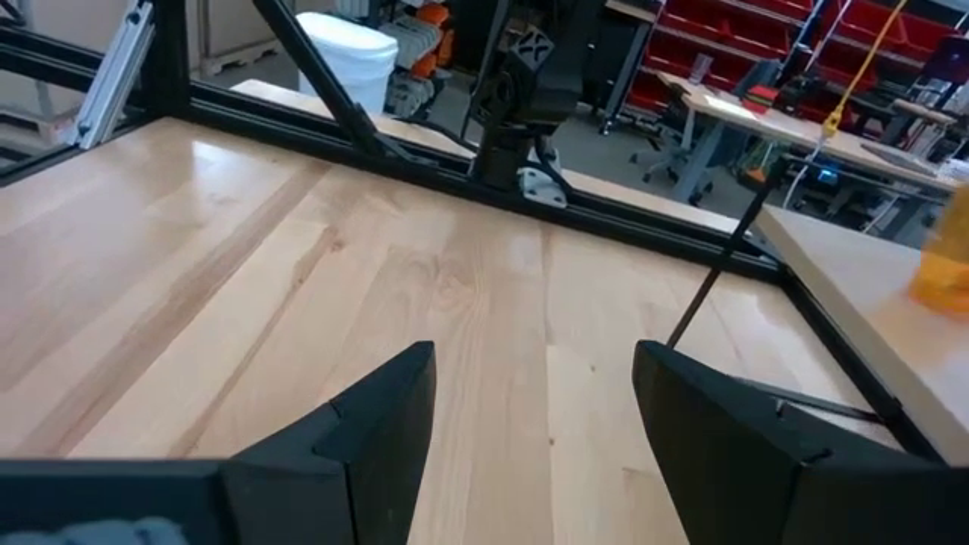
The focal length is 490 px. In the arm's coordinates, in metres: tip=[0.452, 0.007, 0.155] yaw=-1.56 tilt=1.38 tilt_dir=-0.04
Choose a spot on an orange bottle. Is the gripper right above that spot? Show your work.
Orange bottle: pixel (940, 282)
Going straight down, the gripper lands: below the image
Error right in the image ≈ 0.227 m
Error up in the image ≈ 0.127 m
Image right, in the arm's axes = (cos(yaw), sin(yaw)) = (cos(-1.56), sin(-1.56)) = (0.011, -1.000)
Image up, in the arm's axes = (-sin(yaw), cos(yaw)) = (1.000, 0.011)
Move = error right × image right + error up × image up = 0.227 × (0.011, -1.000) + 0.127 × (1.000, 0.011) = (0.129, -0.226) m
New position = tip + move = (0.452, 0.007) + (0.129, -0.226) = (0.581, -0.219) m
Distance to move = √(0.129² + (-0.226)²) = 0.260 m
Lined up (within 0.02 m)? 0.260 ≥ 0.02, so no
